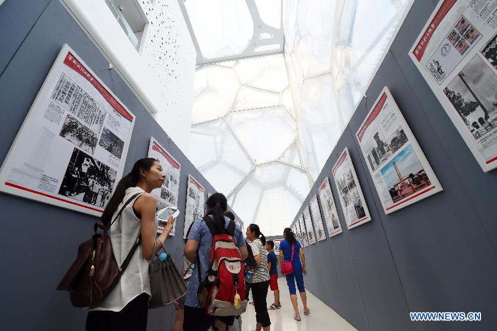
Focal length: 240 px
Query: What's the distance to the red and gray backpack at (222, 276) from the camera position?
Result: 139.9 cm
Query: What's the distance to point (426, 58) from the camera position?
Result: 127.4 cm
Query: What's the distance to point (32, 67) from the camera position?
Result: 118.8 cm
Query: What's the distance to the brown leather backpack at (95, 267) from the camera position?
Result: 99.1 cm
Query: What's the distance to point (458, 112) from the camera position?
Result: 114.5 cm
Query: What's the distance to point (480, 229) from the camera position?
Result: 112.9 cm
